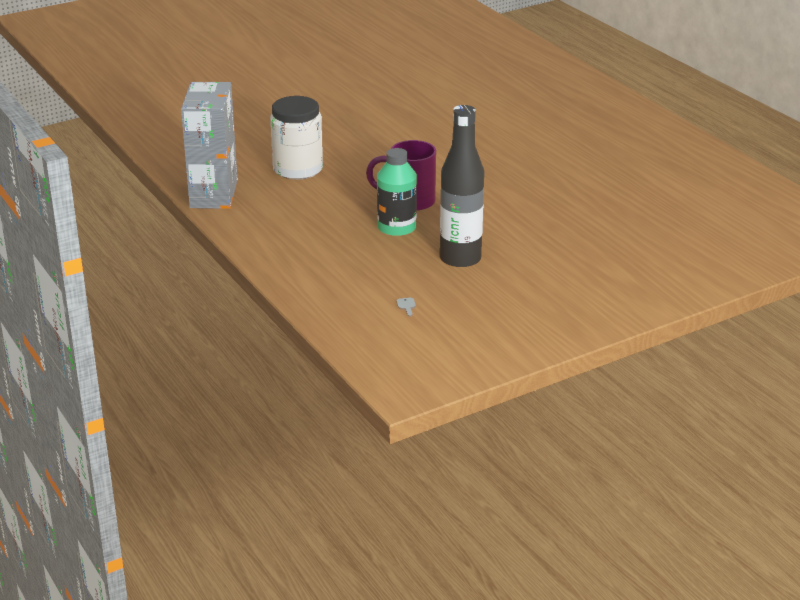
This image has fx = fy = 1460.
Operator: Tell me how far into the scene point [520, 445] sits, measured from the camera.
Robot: 312 cm
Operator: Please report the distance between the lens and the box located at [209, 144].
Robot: 216 cm
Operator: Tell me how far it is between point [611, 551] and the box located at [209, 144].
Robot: 121 cm
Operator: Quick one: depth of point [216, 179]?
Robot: 219 cm
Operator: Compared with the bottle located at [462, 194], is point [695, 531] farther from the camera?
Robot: Yes
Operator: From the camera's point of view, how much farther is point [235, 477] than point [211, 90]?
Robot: 85 cm
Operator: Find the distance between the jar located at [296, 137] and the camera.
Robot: 225 cm
